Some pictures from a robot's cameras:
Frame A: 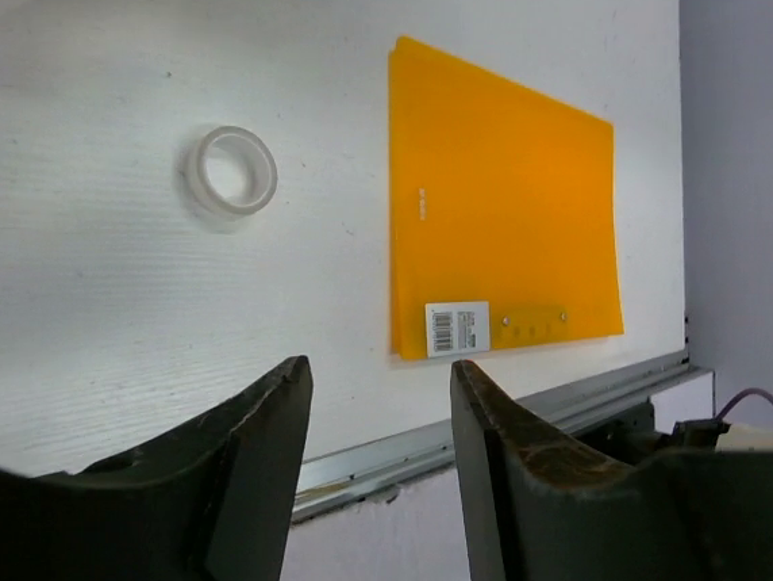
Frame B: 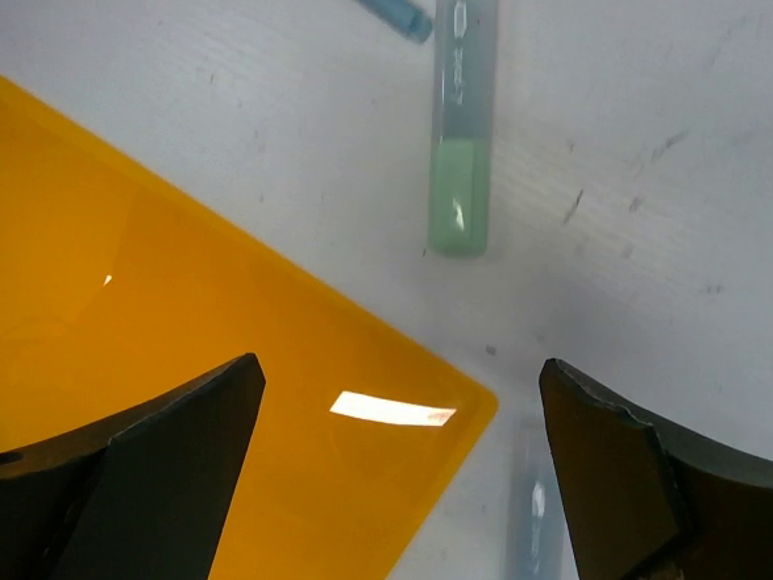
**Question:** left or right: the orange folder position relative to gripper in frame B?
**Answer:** left

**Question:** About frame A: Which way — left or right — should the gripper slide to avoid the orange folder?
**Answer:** left

